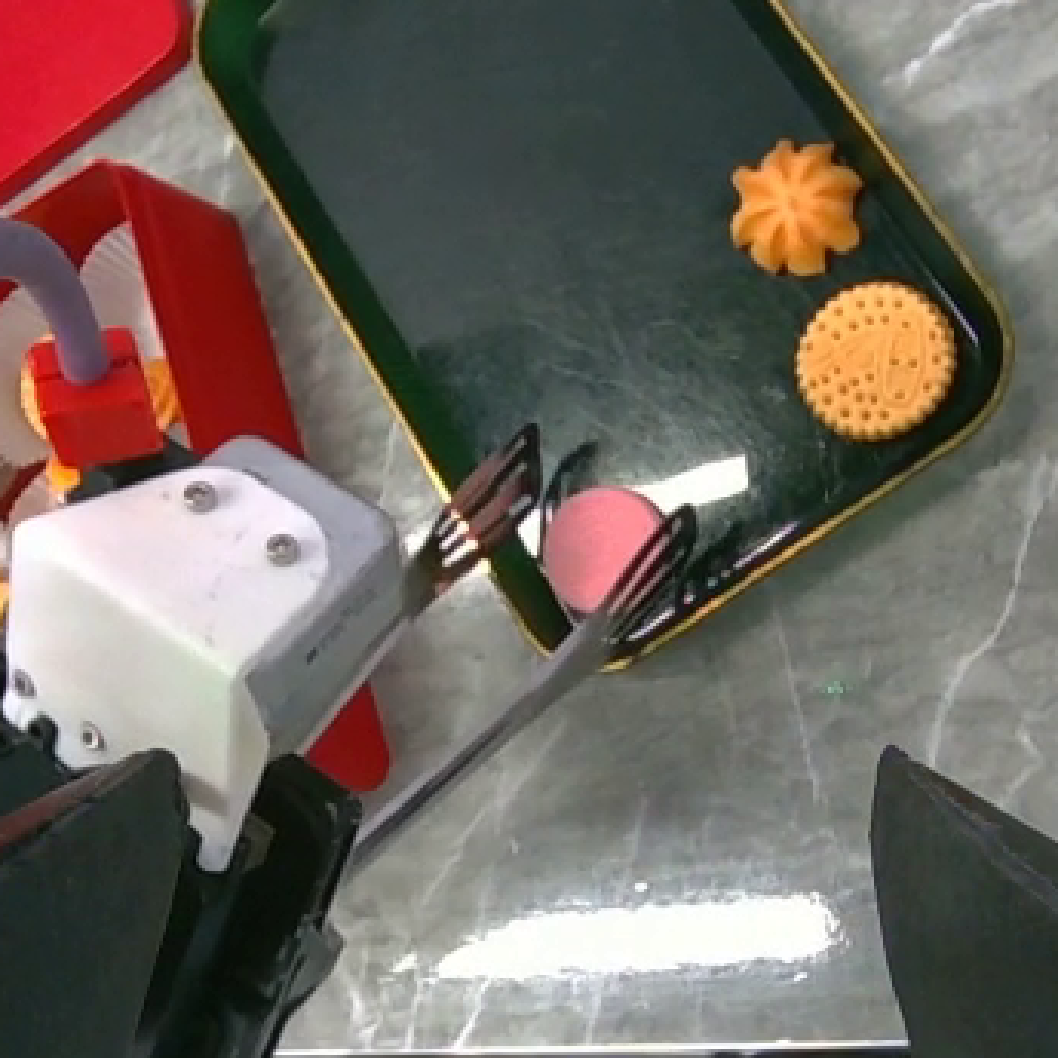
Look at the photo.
For someone standing across from the camera and looking straight back at it, is the flower-shaped orange cookie at (798, 197) to the left or right of the round pink cookie at (602, 529)? Format: JSON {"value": "left"}
If the arm reached for the image centre instead of the flower-shaped orange cookie at (798, 197), which way would it need to shift to reach the flower-shaped orange cookie at (798, 197), right or left? Format: JSON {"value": "right"}
Where, left or right, would the red box at (234, 397) be in a left-right mirrored copy of the picture? Format: JSON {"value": "right"}
